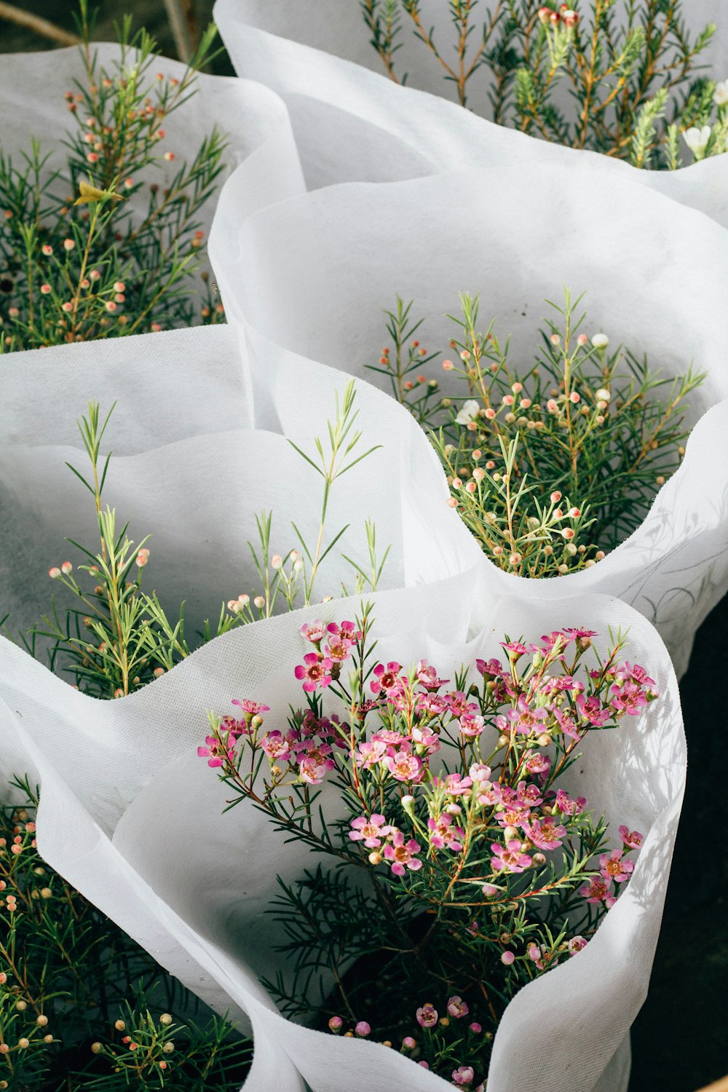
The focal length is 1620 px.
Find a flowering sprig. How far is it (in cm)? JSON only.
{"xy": [435, 825], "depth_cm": 64.5}
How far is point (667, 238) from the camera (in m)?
0.802
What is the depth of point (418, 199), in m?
0.827
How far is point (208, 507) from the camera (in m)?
0.795
